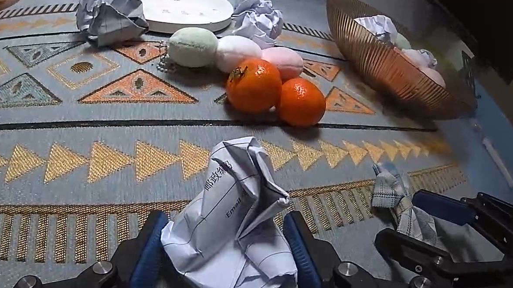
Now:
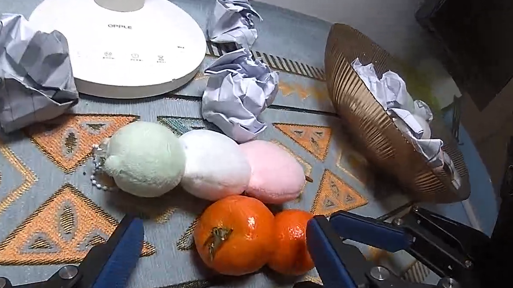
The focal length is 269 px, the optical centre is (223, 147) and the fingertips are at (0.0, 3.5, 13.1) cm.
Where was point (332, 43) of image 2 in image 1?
[330, 4]
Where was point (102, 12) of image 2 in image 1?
out of view
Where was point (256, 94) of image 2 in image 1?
[266, 22]
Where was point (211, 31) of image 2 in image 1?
[236, 4]
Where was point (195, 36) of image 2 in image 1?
[224, 4]
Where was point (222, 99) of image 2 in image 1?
[243, 27]
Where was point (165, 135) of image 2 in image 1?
[205, 30]
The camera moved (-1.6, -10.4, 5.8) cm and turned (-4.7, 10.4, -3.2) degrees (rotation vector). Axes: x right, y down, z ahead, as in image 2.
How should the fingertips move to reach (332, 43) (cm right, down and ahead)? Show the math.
Same point in image 1: (330, 4)
Lens distortion: too large to triangulate
Estimated depth ≈ 23.5 cm
Right of the camera ≈ 10.8 cm
Down from the camera ≈ -10.3 cm
Offset = (right, down, depth) - fingertips = (10.8, -10.3, 23.5) - (0.0, 3.5, 13.1) = (10.8, -13.8, 10.4) cm
Between the fingers? no
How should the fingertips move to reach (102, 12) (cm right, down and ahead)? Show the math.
Same point in image 1: out of view, so can't triangulate
Estimated depth ≈ 19.2 cm
Right of the camera ≈ -10.4 cm
Down from the camera ≈ -11.7 cm
Offset = (right, down, depth) - fingertips = (-10.4, -11.7, 19.2) - (0.0, 3.5, 13.1) = (-10.4, -15.2, 6.1) cm
Between the fingers? no
